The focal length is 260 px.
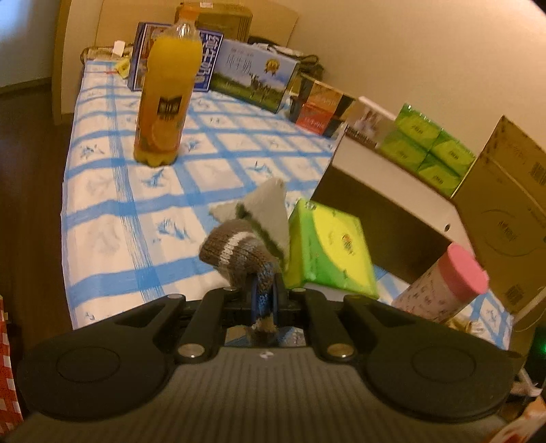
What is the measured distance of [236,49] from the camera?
0.734m

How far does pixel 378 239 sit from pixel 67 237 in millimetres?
453

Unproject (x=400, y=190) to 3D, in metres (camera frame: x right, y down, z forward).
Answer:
(0.324, -0.061, 0.556)

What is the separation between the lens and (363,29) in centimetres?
114.3

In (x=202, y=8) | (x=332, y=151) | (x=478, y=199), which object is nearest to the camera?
(x=478, y=199)

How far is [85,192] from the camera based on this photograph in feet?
1.006

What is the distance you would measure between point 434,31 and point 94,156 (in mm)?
1515

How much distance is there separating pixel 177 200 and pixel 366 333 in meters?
0.345

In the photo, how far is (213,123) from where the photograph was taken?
61.3 centimetres

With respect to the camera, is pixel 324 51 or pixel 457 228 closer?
pixel 457 228

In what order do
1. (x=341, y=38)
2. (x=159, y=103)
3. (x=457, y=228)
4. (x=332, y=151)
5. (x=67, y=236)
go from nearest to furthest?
(x=67, y=236), (x=159, y=103), (x=457, y=228), (x=332, y=151), (x=341, y=38)

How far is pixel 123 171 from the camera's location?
1.207ft

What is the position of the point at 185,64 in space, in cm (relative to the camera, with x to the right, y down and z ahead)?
(-12.3, -23.0, 32.4)

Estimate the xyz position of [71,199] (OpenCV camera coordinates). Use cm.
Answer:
(-28.5, -2.3, 29.2)

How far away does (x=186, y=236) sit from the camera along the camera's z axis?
0.324 meters

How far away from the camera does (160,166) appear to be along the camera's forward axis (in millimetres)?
411

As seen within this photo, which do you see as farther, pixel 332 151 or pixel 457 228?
pixel 332 151

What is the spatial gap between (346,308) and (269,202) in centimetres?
20.5

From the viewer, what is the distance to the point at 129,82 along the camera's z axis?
2.084 feet

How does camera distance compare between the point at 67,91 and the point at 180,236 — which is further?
the point at 67,91

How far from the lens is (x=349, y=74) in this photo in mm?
1313

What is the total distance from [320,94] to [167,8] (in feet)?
3.562

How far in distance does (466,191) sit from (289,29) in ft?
5.522
